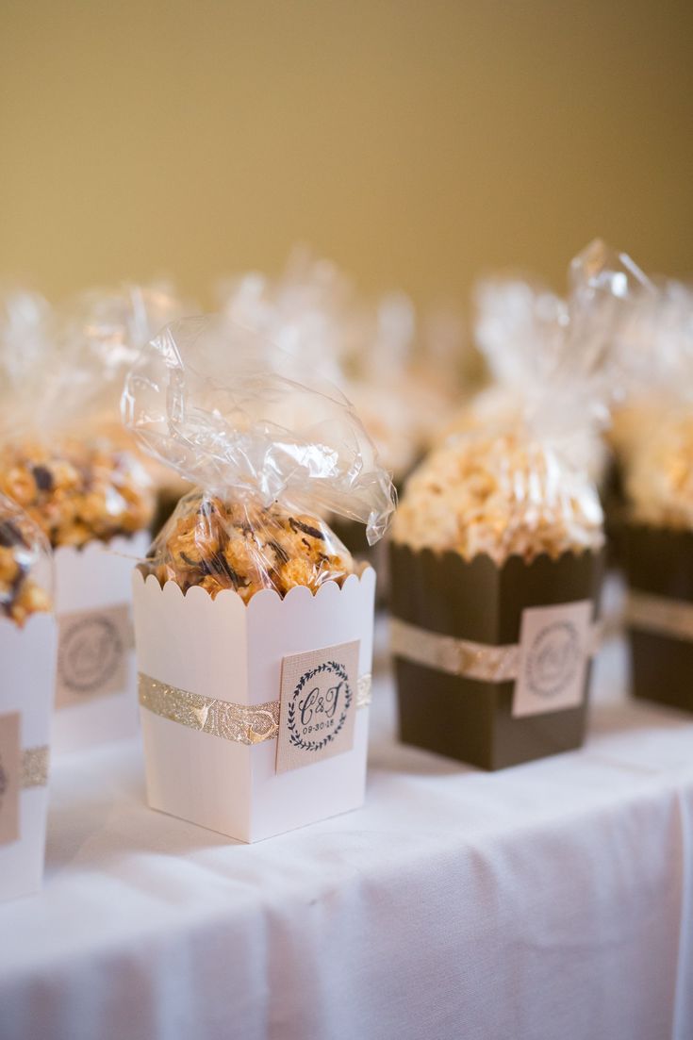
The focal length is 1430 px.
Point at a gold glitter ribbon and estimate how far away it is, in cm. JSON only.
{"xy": [222, 712], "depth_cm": 53.8}
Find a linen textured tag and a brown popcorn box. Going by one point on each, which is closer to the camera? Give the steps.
Linen textured tag: pixel (318, 705), depth ≈ 55.2 cm
Brown popcorn box: pixel (515, 672), depth ≈ 63.2 cm
Depths: 55.2 < 63.2
Answer: linen textured tag
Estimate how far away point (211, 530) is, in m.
0.554
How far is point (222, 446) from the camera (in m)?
0.552
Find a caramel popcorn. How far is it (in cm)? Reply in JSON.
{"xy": [246, 548], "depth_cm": 54.5}
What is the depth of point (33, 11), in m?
0.870
